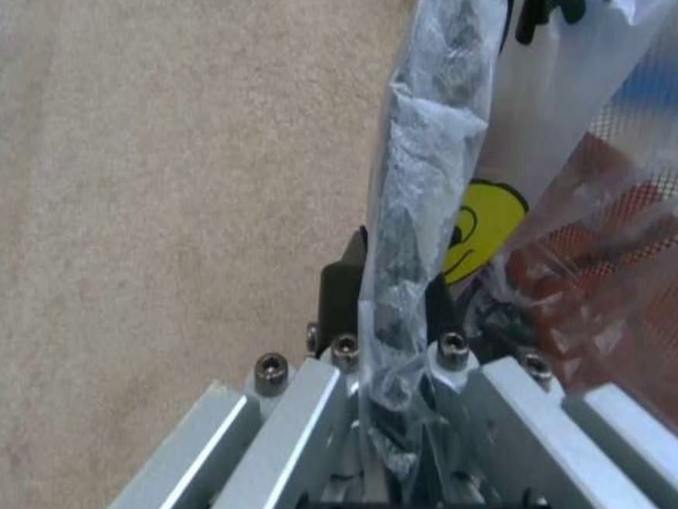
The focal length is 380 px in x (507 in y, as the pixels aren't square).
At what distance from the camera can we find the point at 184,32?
1.419ft

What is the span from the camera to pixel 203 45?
1.404ft

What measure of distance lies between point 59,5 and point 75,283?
0.873 feet

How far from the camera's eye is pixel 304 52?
433mm

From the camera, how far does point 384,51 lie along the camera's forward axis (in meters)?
0.440

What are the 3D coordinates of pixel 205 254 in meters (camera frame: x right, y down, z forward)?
(-0.128, 0.000, 0.361)

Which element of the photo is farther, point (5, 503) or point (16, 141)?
point (16, 141)

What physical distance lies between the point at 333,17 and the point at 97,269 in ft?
1.078

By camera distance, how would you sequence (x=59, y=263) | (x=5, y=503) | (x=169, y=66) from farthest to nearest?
(x=169, y=66) > (x=59, y=263) > (x=5, y=503)

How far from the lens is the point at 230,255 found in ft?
1.191

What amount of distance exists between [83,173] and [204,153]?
122mm

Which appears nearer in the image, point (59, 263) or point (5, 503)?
point (5, 503)

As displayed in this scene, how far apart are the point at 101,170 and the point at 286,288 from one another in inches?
8.36

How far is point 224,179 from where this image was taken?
0.383 metres

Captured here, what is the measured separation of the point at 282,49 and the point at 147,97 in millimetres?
152

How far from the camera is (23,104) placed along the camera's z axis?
0.399 metres

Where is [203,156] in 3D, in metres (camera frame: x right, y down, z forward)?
(-0.139, -0.076, 0.389)

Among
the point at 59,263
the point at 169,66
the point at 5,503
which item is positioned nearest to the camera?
the point at 5,503

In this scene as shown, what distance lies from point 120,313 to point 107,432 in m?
0.077

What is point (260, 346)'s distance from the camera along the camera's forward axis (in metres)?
0.346

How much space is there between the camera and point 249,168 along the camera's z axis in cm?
38.8

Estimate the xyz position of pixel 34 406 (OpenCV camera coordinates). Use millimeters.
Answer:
(-262, 98, 321)
